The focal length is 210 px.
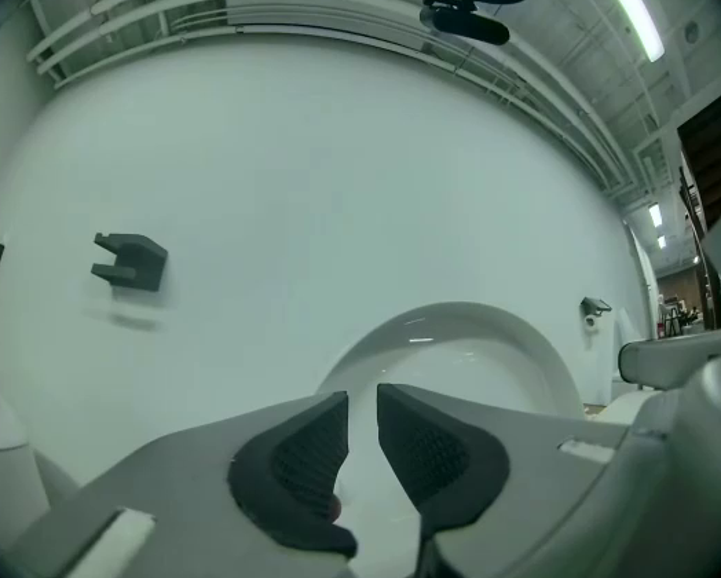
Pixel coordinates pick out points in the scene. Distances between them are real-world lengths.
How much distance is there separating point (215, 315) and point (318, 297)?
22.1 centimetres

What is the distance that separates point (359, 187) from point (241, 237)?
0.326m

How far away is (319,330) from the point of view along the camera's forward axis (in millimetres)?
421

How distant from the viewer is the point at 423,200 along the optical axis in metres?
0.530

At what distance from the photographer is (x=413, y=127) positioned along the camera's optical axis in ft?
2.002

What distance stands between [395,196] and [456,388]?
0.486 metres

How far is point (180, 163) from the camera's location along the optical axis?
417 mm

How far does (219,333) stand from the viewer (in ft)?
1.210

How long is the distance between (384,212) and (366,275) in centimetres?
17.9

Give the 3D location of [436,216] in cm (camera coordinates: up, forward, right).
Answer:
(19.5, 52.5, 20.8)

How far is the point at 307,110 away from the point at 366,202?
431 mm

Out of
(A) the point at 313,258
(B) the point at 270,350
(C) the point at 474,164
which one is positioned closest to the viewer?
(B) the point at 270,350

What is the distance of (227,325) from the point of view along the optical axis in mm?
377

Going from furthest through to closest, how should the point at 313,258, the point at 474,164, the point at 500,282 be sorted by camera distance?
the point at 474,164 → the point at 500,282 → the point at 313,258

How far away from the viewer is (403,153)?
22.09 inches

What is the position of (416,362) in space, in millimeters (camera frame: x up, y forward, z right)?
(-73, 196, 55)

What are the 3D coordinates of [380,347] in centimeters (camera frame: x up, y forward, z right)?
(-5.4, 18.6, 1.8)

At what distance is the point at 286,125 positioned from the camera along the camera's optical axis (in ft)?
1.721

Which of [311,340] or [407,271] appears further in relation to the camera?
[407,271]

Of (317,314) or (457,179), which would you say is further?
(457,179)

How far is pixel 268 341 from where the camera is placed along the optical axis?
391 mm

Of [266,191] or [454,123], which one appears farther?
[454,123]

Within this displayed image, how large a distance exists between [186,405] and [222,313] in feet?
0.687
